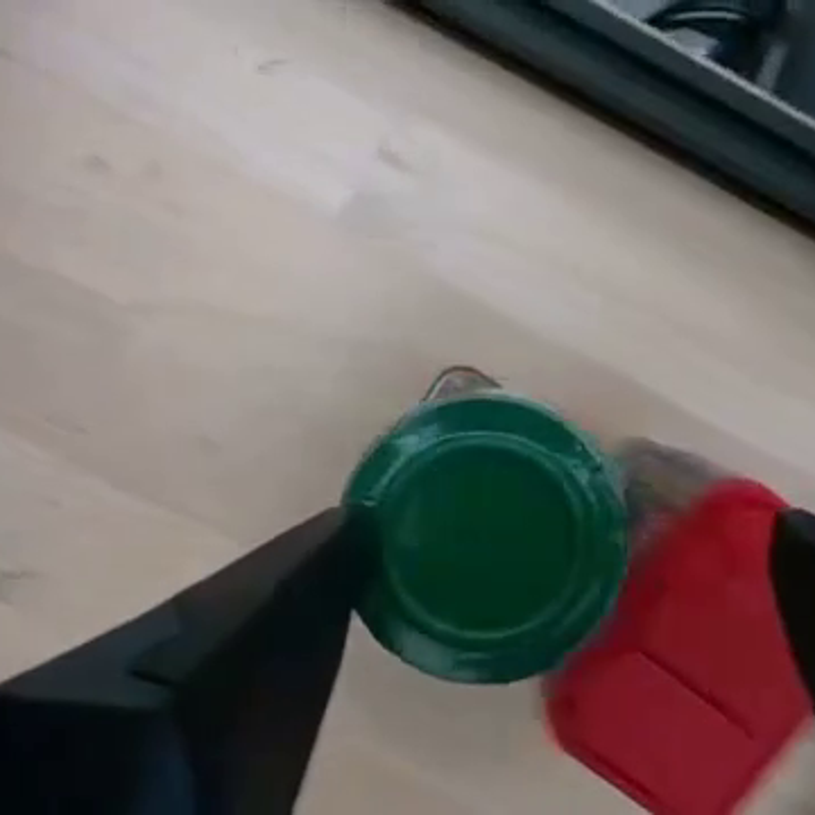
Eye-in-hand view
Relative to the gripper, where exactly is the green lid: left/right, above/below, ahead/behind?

left: 1.2 cm, up: 0.8 cm, back: 0.1 cm

